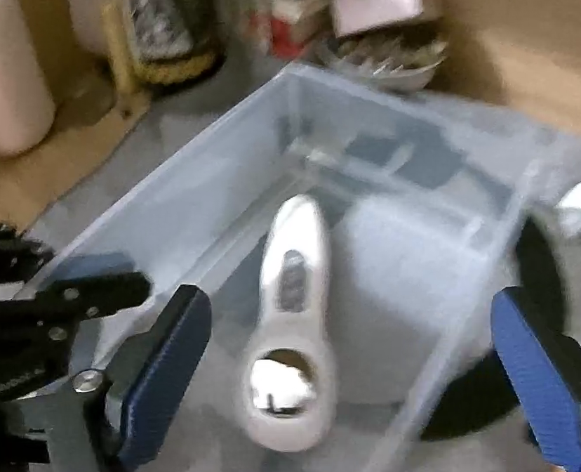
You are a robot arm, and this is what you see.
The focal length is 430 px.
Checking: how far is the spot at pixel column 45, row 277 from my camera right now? About 173 millimetres
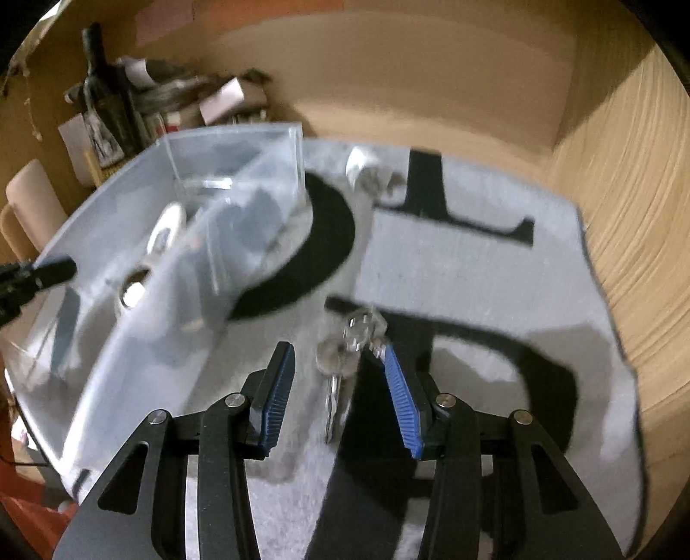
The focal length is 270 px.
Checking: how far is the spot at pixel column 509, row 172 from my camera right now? About 315 millimetres
